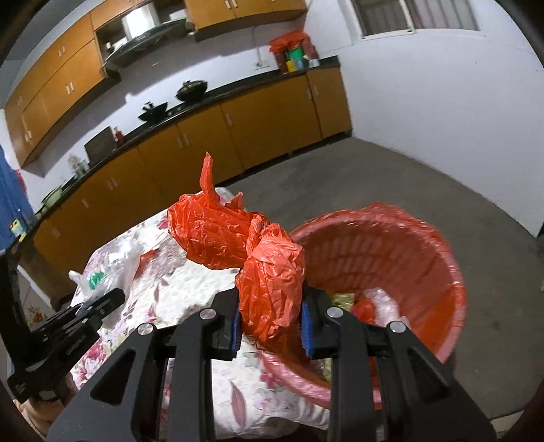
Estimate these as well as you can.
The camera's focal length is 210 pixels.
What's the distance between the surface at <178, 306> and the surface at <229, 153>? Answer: 1.57 m
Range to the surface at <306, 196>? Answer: 1.34 m
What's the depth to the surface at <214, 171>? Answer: 1.71 m
